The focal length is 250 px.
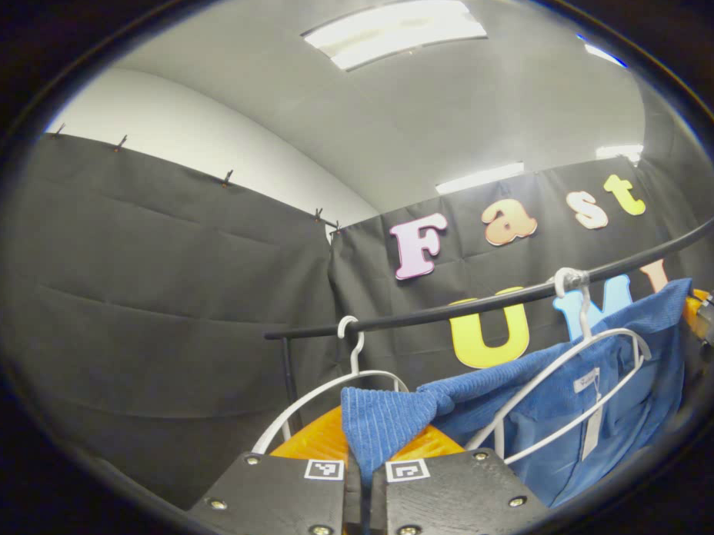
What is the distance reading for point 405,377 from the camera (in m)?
0.821

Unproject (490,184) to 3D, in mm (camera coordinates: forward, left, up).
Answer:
(1006, -645, 458)

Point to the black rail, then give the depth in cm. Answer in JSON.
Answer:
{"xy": [483, 304], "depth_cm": 24.2}

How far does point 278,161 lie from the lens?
1.548 m

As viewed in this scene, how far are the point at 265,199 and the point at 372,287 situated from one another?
2.311 feet

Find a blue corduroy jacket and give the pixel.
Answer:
(561, 400)

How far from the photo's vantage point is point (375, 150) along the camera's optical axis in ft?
6.508

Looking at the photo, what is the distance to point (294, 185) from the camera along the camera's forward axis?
5.326 feet

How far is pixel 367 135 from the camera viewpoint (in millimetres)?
1788

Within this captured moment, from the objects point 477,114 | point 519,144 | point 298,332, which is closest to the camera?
point 298,332

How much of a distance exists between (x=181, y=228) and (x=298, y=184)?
112.1 centimetres

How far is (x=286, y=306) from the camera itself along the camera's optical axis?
0.970 m

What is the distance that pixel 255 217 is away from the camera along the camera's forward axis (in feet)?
3.347

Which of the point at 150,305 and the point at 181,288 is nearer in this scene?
the point at 150,305

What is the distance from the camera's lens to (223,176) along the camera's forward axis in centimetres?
107.1

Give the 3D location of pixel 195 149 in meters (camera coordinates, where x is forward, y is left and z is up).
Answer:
(0.951, 0.855, 0.713)

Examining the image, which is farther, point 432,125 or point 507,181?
point 432,125

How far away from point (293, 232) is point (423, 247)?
62.4 centimetres

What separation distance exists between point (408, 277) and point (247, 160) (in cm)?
123.6
